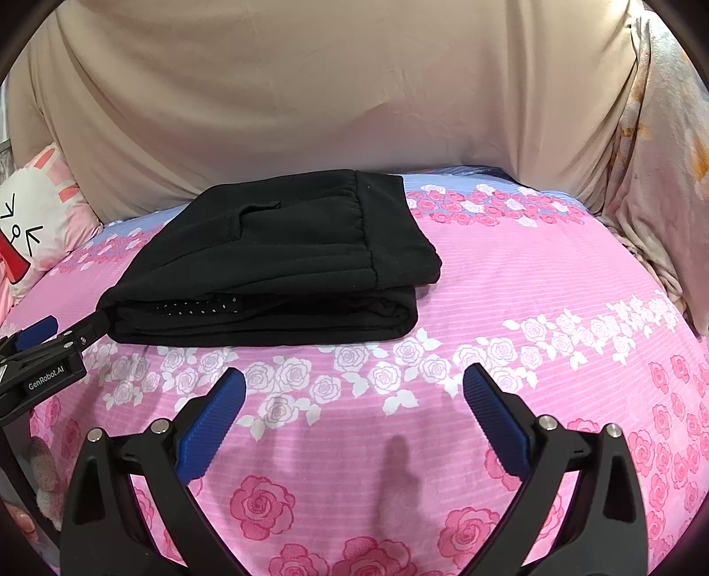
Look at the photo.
The elastic waistband at (390, 231) and point (274, 141): which one is nearer to the camera?
elastic waistband at (390, 231)

Pick the nearer of point (153, 218) and point (511, 399).
point (511, 399)

Find the distance between point (511, 399) and point (499, 181). Answer in inches. Number only.
19.6

Distance of point (499, 181) from the lens in inches? Number only.
17.4

Does the camera see point (431, 338) from a shorter distance than point (459, 249)?
yes

Please report the distance between the lens and point (277, 242). Answer in inches. Number only.
7.5

